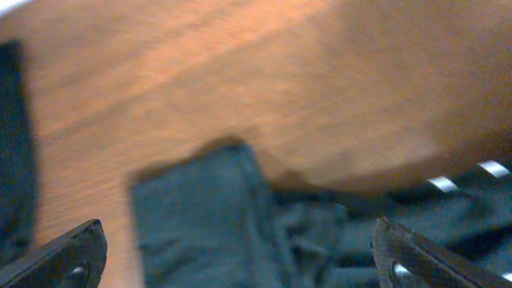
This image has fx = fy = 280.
[request] what's the side-to-side gap from the fingers to the black soft cloth near x=1, y=160
A rough figure will do.
[reply] 270 millimeters left
[request] What's the approach-axis offset to the black soft cloth near x=1, y=160 from the fingertips? A rough figure will do.
[reply] 193 millimeters
